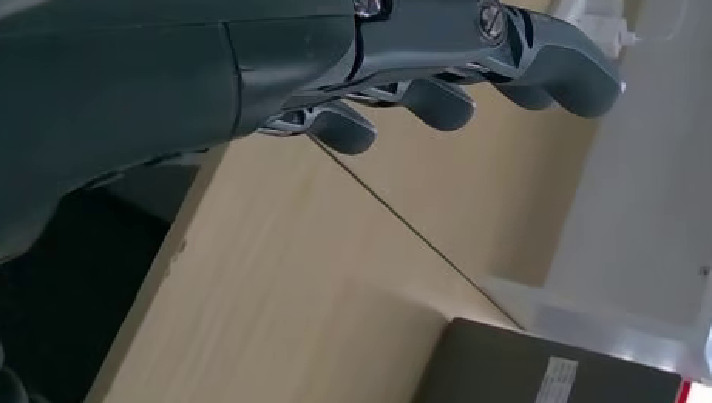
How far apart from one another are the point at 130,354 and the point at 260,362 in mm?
107

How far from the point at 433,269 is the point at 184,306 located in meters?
0.27

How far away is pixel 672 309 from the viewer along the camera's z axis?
0.66 meters

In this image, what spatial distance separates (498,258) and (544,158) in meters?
0.13

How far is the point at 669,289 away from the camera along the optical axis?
668 mm

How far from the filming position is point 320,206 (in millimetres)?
474

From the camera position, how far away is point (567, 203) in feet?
2.59

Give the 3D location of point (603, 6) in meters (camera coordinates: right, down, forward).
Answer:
(0.263, -0.207, 0.700)

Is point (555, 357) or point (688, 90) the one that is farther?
point (688, 90)

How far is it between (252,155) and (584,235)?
0.48 meters

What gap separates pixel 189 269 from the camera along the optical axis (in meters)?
0.39

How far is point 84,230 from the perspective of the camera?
1200 millimetres

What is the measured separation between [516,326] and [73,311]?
83.1cm

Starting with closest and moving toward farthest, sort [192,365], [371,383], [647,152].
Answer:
[192,365] → [371,383] → [647,152]

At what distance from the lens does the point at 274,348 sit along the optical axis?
0.46 metres

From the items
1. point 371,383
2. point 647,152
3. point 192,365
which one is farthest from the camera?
point 647,152

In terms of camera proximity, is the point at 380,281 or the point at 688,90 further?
the point at 688,90

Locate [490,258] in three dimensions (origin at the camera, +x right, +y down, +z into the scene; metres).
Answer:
(0.140, 0.059, 0.675)

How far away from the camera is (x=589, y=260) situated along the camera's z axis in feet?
2.43

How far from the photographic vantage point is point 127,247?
127.5cm

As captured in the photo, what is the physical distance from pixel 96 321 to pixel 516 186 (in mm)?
874

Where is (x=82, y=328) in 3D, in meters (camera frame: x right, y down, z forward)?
(-0.478, 0.227, 1.231)

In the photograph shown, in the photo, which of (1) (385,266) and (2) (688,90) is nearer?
(1) (385,266)
